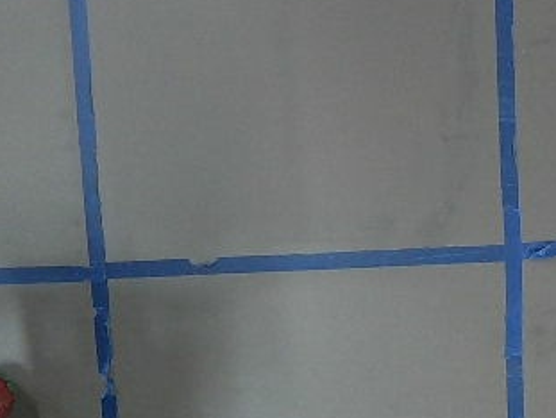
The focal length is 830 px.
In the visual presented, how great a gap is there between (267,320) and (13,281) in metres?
0.15

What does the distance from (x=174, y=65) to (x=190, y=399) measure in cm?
19.5

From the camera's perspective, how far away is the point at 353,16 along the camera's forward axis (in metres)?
0.48

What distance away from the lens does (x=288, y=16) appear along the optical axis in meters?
0.49

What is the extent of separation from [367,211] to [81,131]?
0.17m

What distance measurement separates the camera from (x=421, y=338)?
1.569 feet

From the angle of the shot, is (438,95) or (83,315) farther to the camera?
(83,315)

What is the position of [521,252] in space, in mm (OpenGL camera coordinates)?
(141, -25, -469)

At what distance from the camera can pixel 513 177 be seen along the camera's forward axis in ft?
1.54

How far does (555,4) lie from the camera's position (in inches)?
18.33

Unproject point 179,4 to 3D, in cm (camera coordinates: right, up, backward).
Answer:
(-5.4, 11.5, -49.7)

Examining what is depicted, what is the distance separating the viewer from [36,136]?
1.675 ft

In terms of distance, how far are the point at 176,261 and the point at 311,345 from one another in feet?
0.31

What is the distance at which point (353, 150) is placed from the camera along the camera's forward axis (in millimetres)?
484

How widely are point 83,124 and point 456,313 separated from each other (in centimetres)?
24.3

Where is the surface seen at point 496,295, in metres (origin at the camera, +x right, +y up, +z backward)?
(0.127, -0.050, -0.472)

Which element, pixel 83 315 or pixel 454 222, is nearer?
pixel 454 222

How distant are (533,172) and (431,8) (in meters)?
0.11

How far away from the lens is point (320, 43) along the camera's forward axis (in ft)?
1.59

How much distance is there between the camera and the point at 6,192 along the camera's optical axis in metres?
0.51
